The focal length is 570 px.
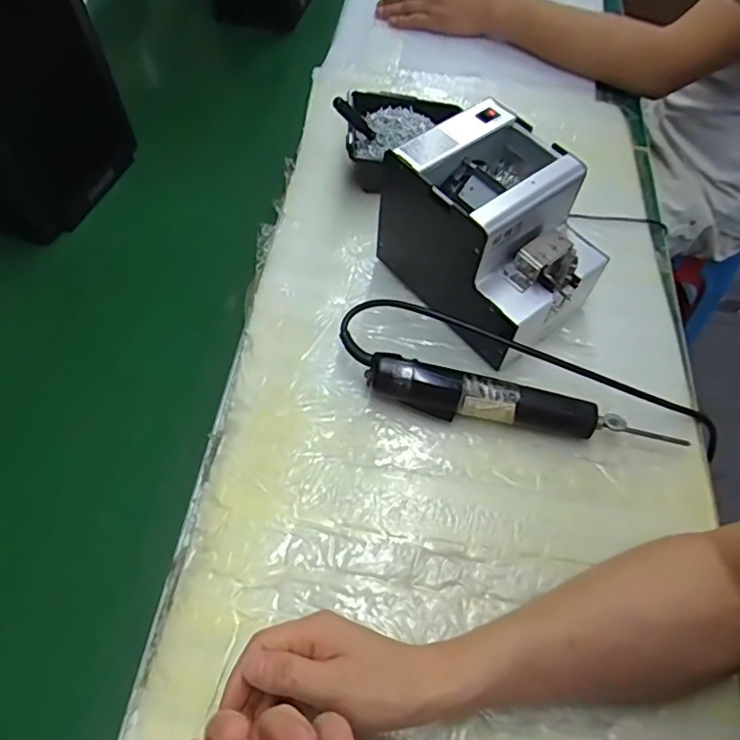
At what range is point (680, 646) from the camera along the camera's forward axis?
370 millimetres

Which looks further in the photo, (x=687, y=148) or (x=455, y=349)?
(x=687, y=148)

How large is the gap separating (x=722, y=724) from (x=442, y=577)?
0.690 feet

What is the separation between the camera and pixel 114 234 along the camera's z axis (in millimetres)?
669

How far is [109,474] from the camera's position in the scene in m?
0.734

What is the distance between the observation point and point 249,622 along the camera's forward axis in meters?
0.423

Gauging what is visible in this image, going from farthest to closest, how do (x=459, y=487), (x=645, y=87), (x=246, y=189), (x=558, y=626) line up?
(x=645, y=87) > (x=246, y=189) > (x=459, y=487) > (x=558, y=626)

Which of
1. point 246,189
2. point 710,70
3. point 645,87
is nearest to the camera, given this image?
point 246,189

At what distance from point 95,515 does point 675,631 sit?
0.657 metres

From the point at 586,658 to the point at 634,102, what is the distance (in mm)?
734

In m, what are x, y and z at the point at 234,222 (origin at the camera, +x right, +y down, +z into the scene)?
(-0.155, -0.170, 0.653)

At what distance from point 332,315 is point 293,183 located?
205 millimetres

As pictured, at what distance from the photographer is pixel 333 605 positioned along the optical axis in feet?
1.424

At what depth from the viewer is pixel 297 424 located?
512 mm

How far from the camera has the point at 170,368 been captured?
0.721m

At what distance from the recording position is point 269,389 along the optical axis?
20.84 inches

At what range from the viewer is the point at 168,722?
1.289 ft

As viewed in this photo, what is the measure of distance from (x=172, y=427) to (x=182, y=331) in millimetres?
128

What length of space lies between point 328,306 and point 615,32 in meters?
0.582

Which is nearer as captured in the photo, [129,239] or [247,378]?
[247,378]

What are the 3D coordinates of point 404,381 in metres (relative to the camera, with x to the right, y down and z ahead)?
(0.030, 0.010, 0.502)

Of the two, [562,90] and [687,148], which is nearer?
[562,90]

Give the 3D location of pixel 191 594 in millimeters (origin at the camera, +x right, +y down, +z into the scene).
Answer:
(-136, 171, 435)
